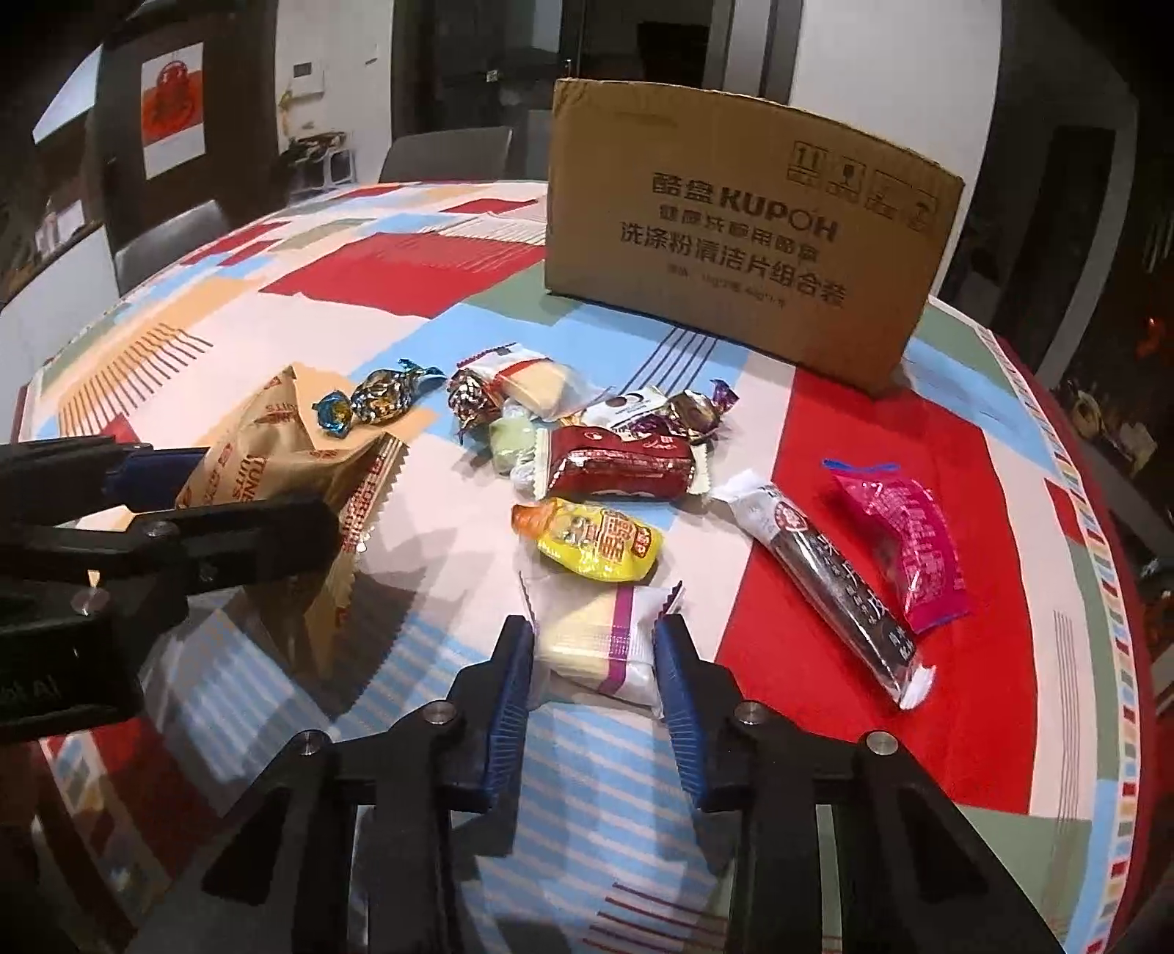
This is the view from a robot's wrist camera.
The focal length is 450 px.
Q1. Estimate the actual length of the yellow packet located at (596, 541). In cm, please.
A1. That's around 4.5 cm.

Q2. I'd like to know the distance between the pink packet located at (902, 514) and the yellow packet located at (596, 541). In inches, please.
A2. Roughly 4.6 in in a straight line.

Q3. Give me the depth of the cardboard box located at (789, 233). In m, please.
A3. Estimated at 0.192 m.

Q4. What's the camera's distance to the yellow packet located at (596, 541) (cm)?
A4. The depth is 13.1 cm.

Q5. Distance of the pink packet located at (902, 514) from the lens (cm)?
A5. The camera is 14.1 cm from the pink packet located at (902, 514).

